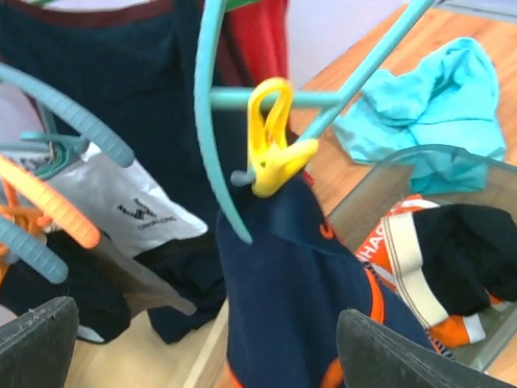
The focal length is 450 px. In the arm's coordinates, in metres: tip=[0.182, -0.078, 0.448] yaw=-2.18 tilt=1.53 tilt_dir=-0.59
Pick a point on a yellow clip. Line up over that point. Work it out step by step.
Yellow clip: pixel (277, 161)
Spot straight below the gripper: below the picture
Offset right in the picture ≈ 0.030 m
Offset up in the picture ≈ 0.062 m
Picture right, in the arm's axes = (cos(yaw), sin(yaw)) = (cos(-2.18), sin(-2.18)) = (-0.572, -0.820)
Picture up, in the arm's axes = (-sin(yaw), cos(yaw)) = (0.820, -0.572)
Move = offset right * picture right + offset up * picture up = 0.030 * (-0.572, -0.820) + 0.062 * (0.820, -0.572) = (0.034, -0.060) m
Target = tip + move = (0.182, -0.078) + (0.034, -0.060) = (0.216, -0.138) m
Distance to move = sqrt(0.034^2 + (-0.060)^2) = 0.069 m
Lined up before the move (within 0.02 m)? 0.069 >= 0.02, so no
